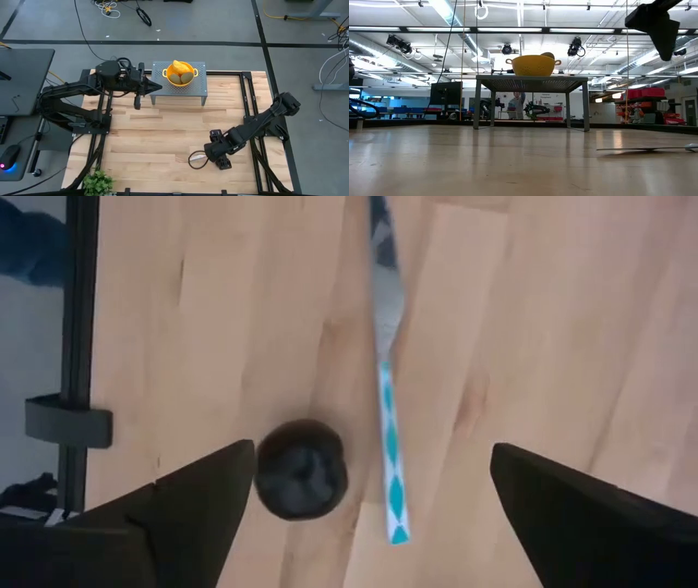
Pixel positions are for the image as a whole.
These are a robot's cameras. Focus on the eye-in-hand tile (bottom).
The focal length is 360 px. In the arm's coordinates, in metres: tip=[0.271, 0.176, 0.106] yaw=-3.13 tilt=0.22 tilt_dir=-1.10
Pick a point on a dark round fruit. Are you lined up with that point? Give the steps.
Dark round fruit: at (302, 469)
Where the gripper would land: (380, 395)
Gap right in the image ≈ -0.040 m
Gap up in the image ≈ -0.035 m
Image right, in the arm's axes = (cos(yaw), sin(yaw)) = (cos(-3.13), sin(-3.13)) = (-1.000, -0.012)
Image up, in the arm's axes = (-sin(yaw), cos(yaw)) = (0.012, -1.000)
Move = gap right × image right + gap up × image up = -0.040 × (-1.000, -0.012) + (-0.035) × (0.012, -1.000) = (0.040, 0.035) m
Goal = tip + move = (0.271, 0.176) + (0.040, 0.035) = (0.311, 0.211) m
Distance to move = √(0.040² + 0.035²) = 0.053 m
Lined up (within 0.02 m)? 0.053 ≥ 0.02, so no
